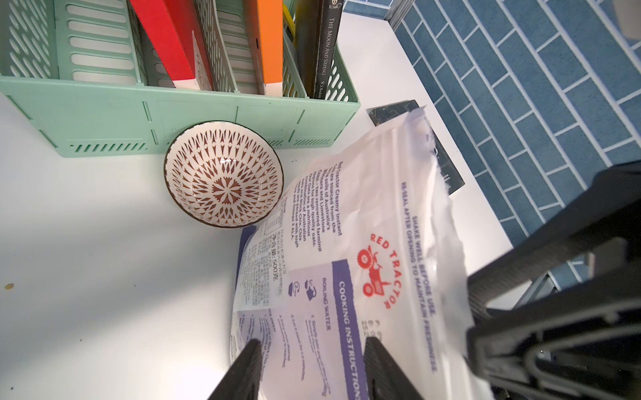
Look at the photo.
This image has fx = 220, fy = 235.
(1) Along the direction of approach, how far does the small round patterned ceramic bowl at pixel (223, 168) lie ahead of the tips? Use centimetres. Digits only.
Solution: 20.4
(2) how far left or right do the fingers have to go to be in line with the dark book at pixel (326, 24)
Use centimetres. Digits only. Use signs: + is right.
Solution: 1.0
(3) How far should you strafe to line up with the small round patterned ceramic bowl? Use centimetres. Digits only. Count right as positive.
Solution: -10.9
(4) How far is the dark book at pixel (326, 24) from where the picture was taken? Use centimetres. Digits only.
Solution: 18.1
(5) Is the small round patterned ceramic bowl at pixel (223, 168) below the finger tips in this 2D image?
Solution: no
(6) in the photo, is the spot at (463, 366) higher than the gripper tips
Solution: no
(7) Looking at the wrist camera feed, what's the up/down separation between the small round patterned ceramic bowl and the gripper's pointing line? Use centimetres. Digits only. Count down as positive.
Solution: -1.1
